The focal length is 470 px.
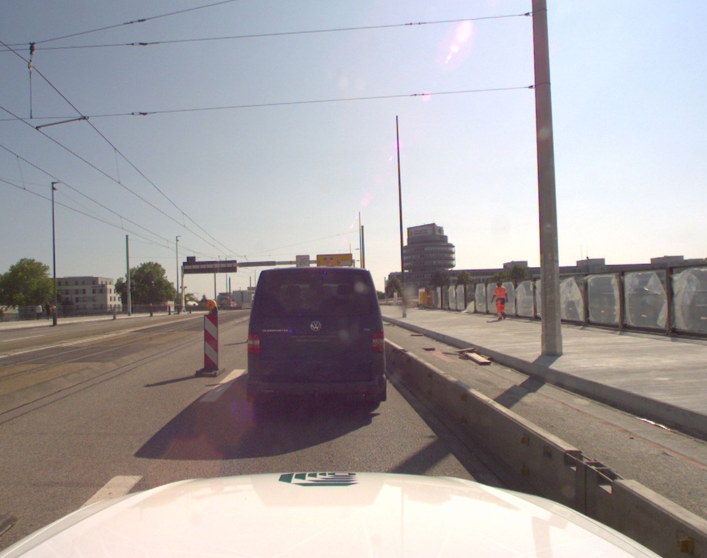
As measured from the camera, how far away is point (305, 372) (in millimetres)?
5767

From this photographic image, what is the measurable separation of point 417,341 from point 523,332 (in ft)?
11.0

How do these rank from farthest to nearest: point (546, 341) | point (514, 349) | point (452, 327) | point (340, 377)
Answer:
1. point (452, 327)
2. point (514, 349)
3. point (546, 341)
4. point (340, 377)

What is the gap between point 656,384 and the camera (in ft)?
23.5

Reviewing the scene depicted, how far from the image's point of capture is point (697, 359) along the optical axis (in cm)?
910

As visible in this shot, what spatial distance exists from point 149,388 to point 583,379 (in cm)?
715

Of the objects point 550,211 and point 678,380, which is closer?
point 678,380

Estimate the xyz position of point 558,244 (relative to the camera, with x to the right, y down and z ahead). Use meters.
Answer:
(4.43, -0.75, 10.83)

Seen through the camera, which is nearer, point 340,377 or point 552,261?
point 340,377

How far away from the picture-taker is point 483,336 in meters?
14.9

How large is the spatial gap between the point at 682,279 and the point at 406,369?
30.4 ft

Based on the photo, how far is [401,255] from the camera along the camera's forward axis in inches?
1125

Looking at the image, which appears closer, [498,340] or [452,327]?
[498,340]

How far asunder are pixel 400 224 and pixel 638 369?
2107cm

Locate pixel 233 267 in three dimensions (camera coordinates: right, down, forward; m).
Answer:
(-20.48, -1.86, 77.19)

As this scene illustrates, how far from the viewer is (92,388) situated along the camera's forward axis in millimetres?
7581

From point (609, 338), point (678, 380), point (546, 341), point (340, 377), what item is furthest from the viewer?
point (609, 338)

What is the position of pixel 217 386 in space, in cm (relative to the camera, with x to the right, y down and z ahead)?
(-235, 182, 782)

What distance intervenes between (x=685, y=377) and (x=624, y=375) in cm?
77

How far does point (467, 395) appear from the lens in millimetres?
5325

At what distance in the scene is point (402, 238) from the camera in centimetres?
2887

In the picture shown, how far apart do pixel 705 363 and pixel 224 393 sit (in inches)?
322

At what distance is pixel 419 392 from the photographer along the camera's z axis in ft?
23.8
